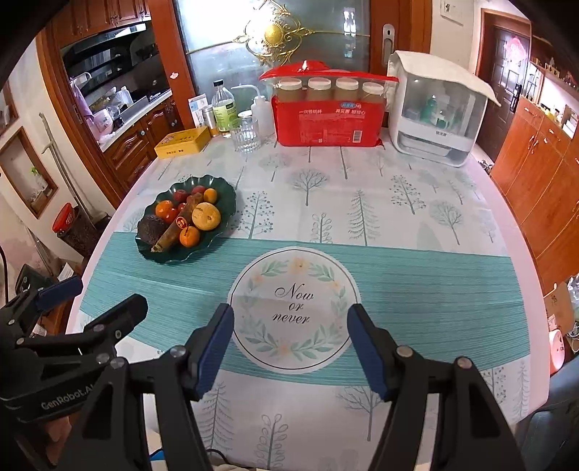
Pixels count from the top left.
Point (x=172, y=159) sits 0.614 m from the camera.
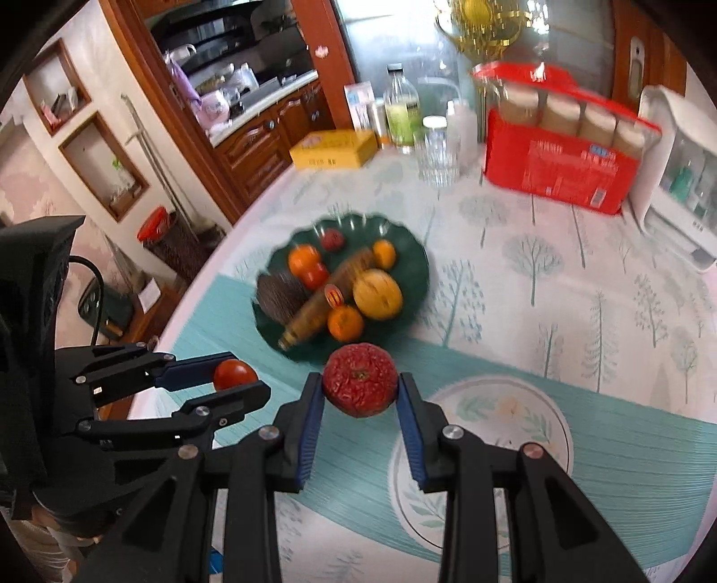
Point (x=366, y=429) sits 0.272 m from the camera.
